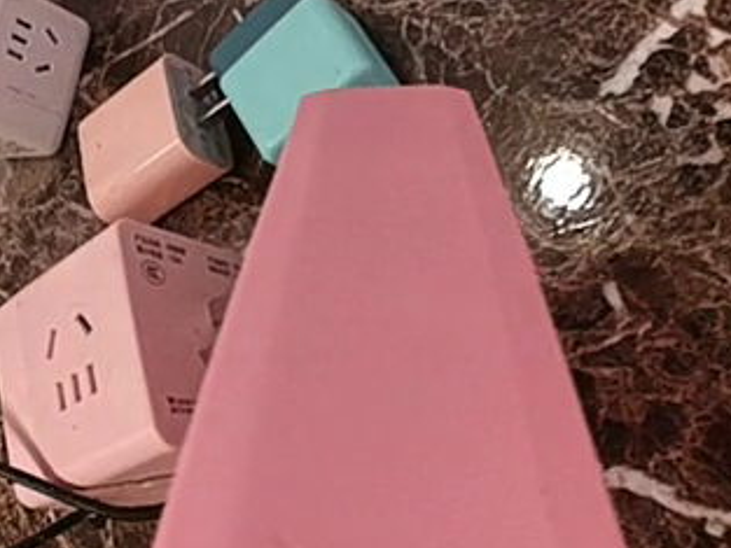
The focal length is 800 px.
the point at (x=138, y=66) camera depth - 28.9 centimetres.
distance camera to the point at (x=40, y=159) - 31.0 centimetres.
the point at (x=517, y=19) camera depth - 20.9 centimetres.
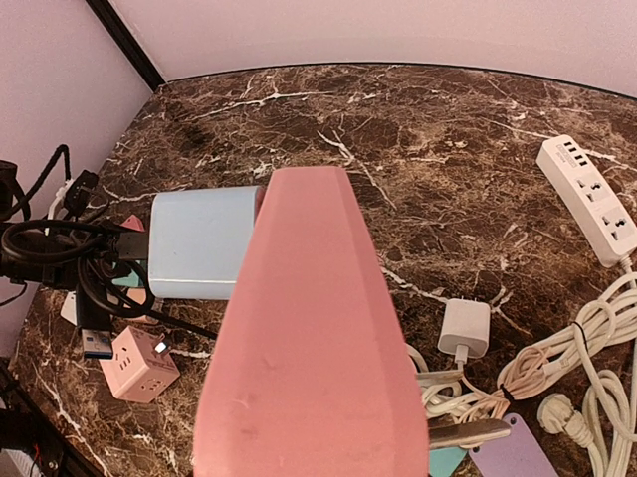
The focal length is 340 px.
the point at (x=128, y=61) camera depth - 65.3 centimetres.
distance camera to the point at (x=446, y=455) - 20.2 centimetres.
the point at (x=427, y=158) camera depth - 38.9 centimetres.
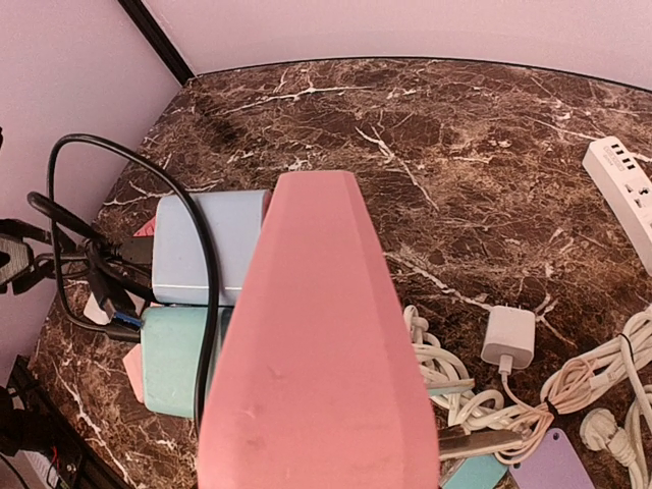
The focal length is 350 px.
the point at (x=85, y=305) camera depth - 47.2 centimetres.
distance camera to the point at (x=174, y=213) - 11.9 centimetres.
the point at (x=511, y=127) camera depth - 36.8 centimetres.
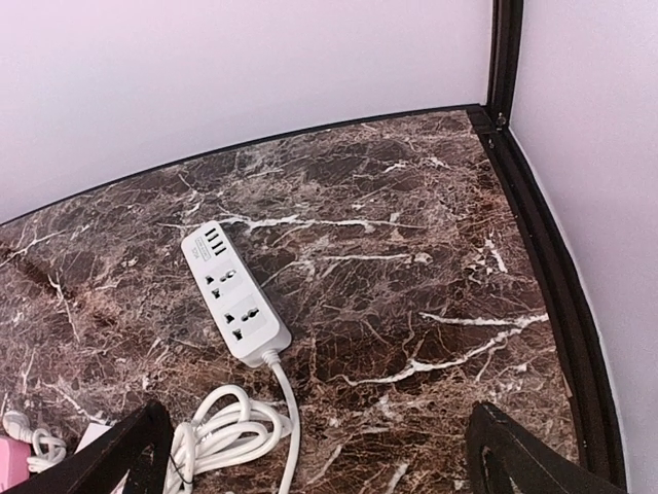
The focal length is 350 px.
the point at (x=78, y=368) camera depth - 33.9 centimetres.
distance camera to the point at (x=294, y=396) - 27.8 centimetres.
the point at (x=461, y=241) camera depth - 32.1 centimetres.
